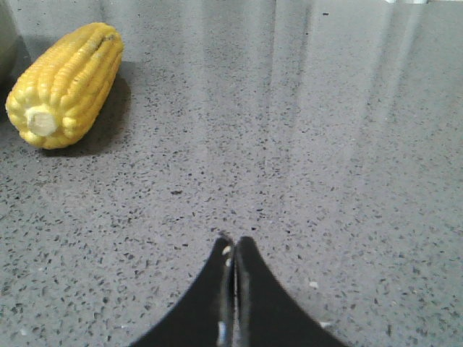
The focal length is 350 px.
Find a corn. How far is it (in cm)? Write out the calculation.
Position in the image: (66, 82)
Edges: (41, 55), (98, 113)
Size in the image = √((98 − 41)² + (113 − 55)²) = 81 px
Actual size ≈ 5.1 cm
Distance = focal length × actual size / size in the image = 350 × 5.1 / 81 = 22.0 cm
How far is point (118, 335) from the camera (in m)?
0.13
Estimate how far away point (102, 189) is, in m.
0.20
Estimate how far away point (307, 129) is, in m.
0.26
